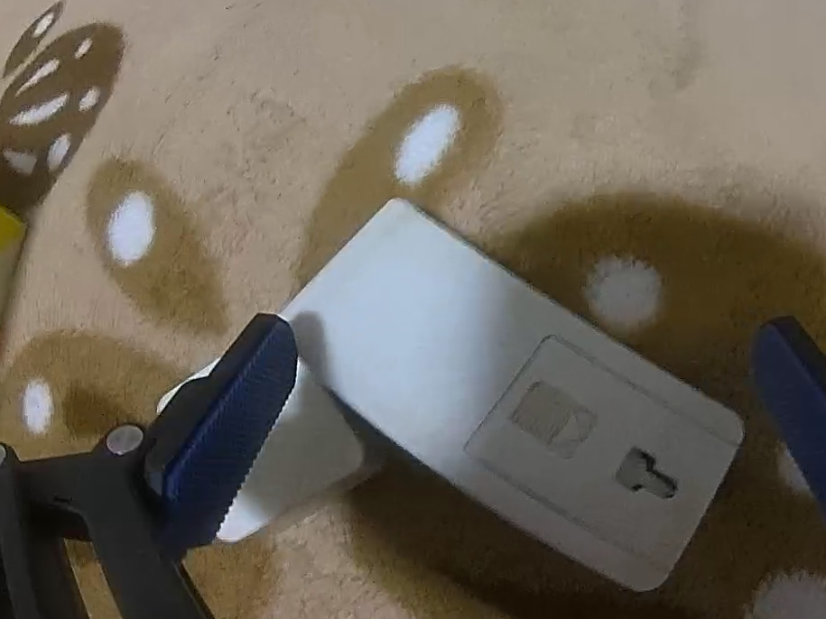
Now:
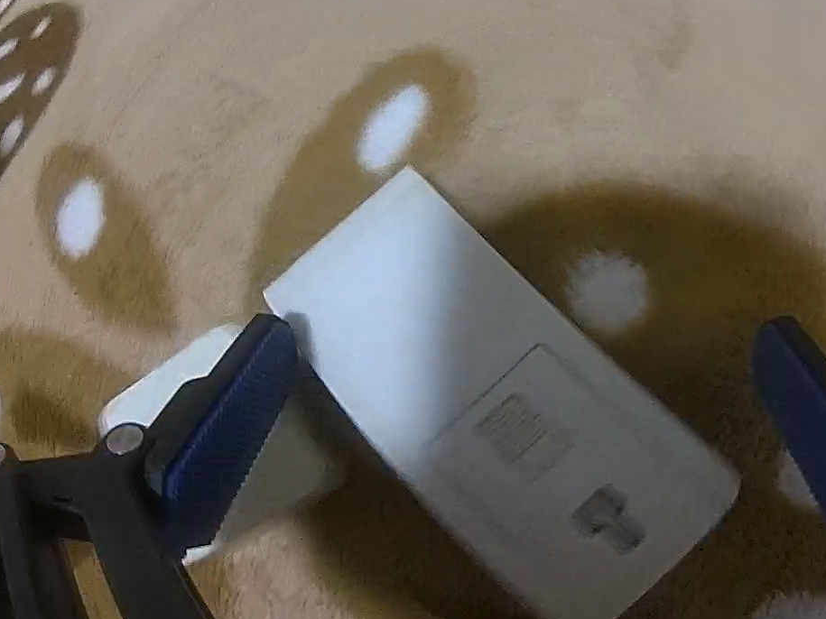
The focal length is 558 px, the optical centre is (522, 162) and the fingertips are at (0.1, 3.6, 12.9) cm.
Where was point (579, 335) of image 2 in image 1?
[596, 332]
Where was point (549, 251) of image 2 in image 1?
[567, 257]
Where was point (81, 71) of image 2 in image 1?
[126, 91]
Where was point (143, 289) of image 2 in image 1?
[193, 293]
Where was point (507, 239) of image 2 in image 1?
[528, 247]
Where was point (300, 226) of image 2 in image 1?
[334, 236]
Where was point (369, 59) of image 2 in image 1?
[401, 79]
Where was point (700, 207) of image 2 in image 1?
[708, 214]
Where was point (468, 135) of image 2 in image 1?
[494, 150]
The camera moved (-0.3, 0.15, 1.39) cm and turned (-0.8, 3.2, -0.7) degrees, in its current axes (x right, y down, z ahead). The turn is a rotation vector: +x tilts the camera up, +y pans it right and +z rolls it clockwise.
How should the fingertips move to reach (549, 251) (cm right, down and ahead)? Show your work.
In image 1: (567, 257)
Lens distortion: small
With the camera's turn undone = (567, 257) rotated by (0.8, -3.2, 0.7) degrees = (535, 249)
Disparity in x = 535 - 549 = -14 px
Pixels from centre = 535 - 522 = 13 px
Depth = (focal length · move right - pixels from centre · move ahead) / disparity = (558 · (-0.3) - 13 · 1.39) / (-14) = (-167.4 - 18.07) / (-14) = -185.47 / (-14) = 13.2 cm
Right of the camera = (x - centre x) · depth / focal length = (549 - 522) · 13.2 / 558 = 0.6 cm
Down from the camera = (y - centre y) · depth / focal length = (251 - 162) · 13.2 / 558 = 2.1 cm
Offset = (right, down, depth) - fingertips = (0.6, 2.1, 13.2) - (0.1, 3.6, 12.9) = (0.5, -1.5, 0.3) cm
Would the fingertips close on that exact spot? maybe
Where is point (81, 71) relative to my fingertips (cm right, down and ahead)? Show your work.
In image 1: (126, 91)
Lens distortion: too large to triangulate
Depth ≈ 18.2 cm
Right of the camera ≈ -19.0 cm
Down from the camera ≈ -3.9 cm
Offset = (right, down, depth) - fingertips = (-19.0, -3.9, 18.2) - (0.1, 3.6, 12.9) = (-19.1, -7.5, 5.3) cm
Would the fingertips close on that exact spot? no
